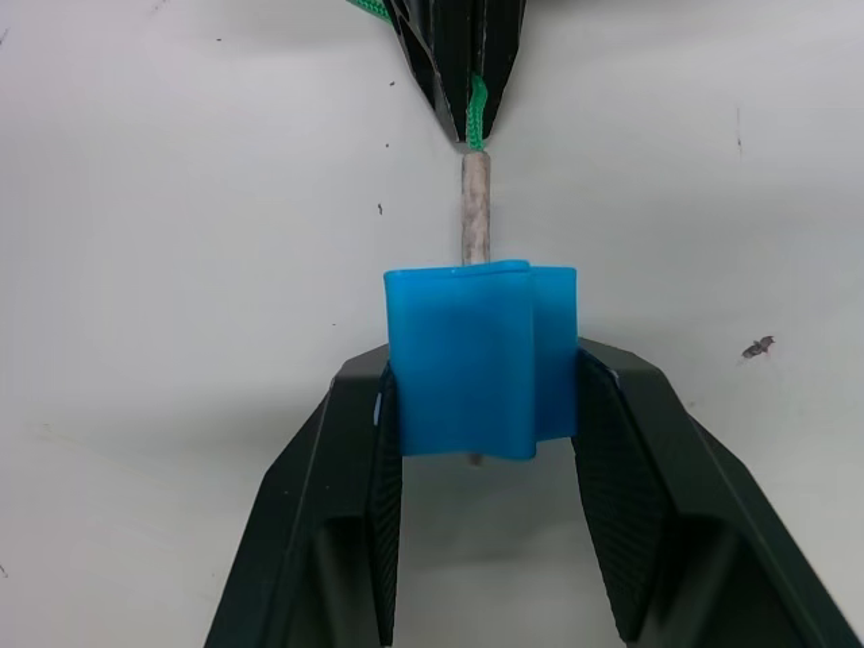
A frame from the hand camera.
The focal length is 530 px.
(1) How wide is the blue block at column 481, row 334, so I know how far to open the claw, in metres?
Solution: approx. 0.030 m
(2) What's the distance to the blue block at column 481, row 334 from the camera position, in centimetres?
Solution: approx. 8.1 cm
